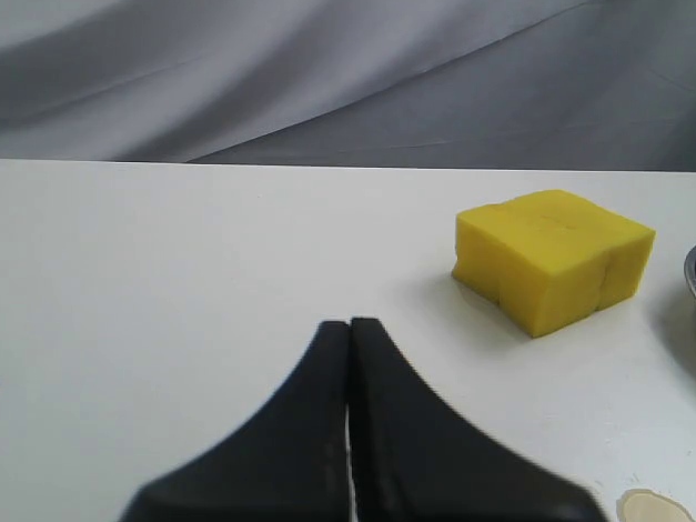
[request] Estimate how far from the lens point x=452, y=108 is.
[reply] about 121.0 cm
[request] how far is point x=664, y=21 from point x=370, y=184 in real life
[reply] about 93.5 cm
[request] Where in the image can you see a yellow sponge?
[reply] x=553, y=258
